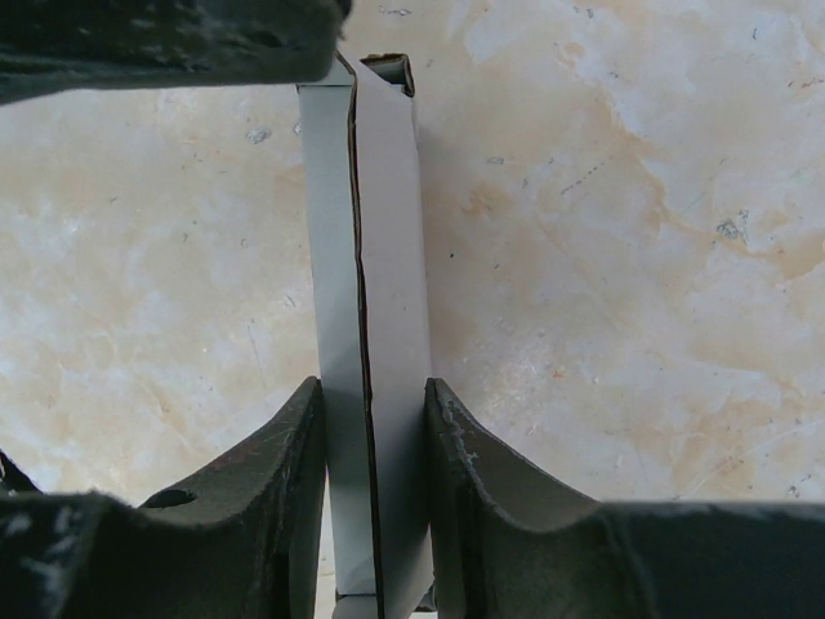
What's the lateral misalignment of the grey-white cardboard box at (359, 132) relative to the jaws (centimeters)? left 0.3 centimetres
How far forward must the end effector still travel before its fingertips draw level with the grey-white cardboard box at (359, 132) (centimeters)? 1.8 centimetres
